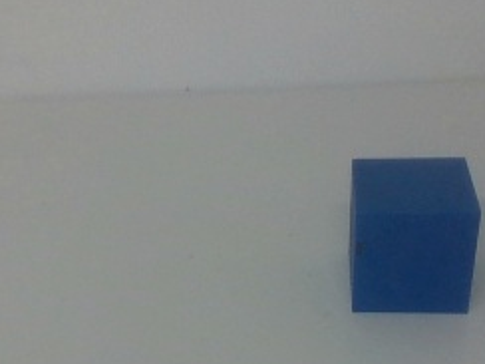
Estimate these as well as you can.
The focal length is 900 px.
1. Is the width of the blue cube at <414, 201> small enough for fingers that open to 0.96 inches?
No
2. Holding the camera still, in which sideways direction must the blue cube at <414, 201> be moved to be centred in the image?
left
